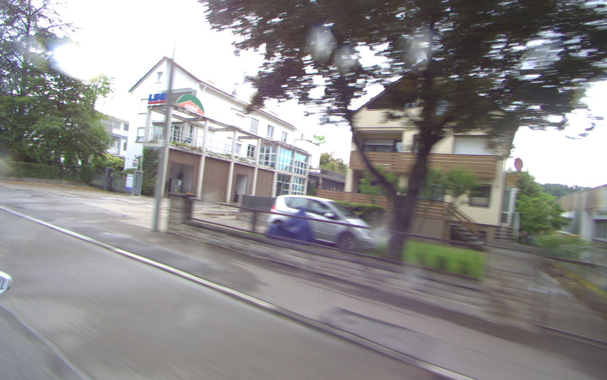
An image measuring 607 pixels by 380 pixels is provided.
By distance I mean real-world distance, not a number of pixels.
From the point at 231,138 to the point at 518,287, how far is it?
96.9 feet

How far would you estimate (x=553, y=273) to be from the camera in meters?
11.1

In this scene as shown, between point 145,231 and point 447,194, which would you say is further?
point 447,194

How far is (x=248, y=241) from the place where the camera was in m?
7.24

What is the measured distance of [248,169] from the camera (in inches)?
1186

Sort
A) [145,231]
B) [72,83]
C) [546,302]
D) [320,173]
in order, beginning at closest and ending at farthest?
[546,302] → [145,231] → [72,83] → [320,173]

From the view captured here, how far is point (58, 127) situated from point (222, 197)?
1219cm

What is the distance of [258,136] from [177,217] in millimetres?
27140

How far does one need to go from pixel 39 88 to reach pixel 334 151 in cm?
3521

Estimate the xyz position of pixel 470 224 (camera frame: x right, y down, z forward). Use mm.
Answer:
(9297, 1391, 17547)

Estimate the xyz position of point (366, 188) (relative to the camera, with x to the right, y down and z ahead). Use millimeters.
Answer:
(3100, -492, 15611)

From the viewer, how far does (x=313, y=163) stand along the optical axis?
4278 cm

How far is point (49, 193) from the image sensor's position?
622 inches

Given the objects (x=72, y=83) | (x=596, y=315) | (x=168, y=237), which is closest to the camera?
(x=596, y=315)

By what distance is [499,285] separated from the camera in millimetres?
4581

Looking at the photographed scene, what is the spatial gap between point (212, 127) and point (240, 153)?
13.1 ft

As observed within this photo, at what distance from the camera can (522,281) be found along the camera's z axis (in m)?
4.46

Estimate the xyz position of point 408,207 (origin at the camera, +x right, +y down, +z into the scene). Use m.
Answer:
(2.53, 0.20, 7.60)

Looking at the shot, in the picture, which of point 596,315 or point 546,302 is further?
point 546,302

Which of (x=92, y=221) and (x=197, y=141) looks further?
(x=197, y=141)

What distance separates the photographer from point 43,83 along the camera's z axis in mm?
19789

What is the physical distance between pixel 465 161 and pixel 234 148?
18.6m

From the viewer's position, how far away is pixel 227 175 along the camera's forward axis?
27.7m
